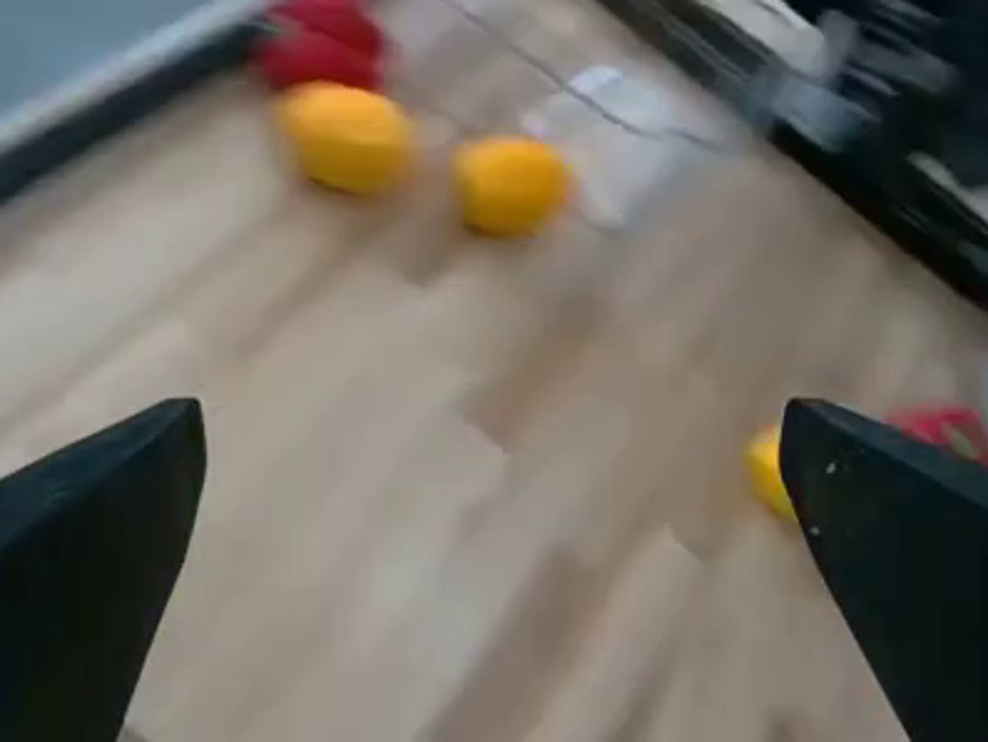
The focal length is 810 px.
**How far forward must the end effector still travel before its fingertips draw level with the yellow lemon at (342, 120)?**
~14.0 inches

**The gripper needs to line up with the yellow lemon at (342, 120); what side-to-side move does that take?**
Left by 2.3 inches

